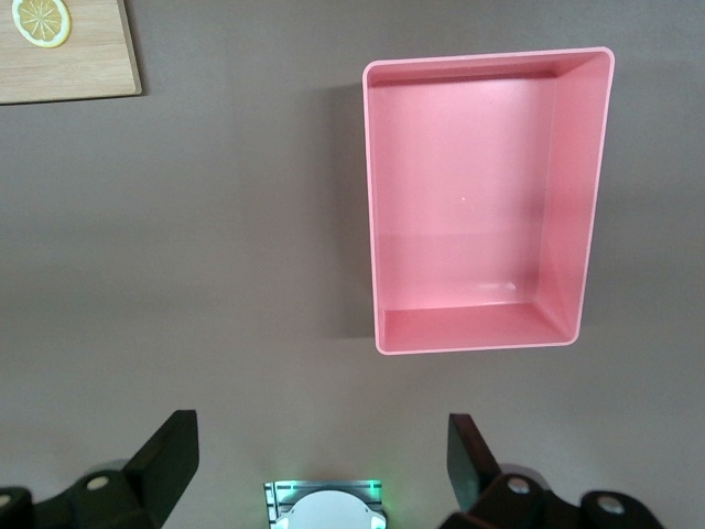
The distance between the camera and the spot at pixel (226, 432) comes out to 26.5 inches.
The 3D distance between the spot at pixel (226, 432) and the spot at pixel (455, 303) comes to 16.2 inches.
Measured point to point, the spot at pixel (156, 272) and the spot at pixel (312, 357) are 9.7 inches apart.
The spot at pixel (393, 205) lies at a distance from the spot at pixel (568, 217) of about 8.3 inches.
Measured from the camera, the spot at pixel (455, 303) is 23.4 inches away.
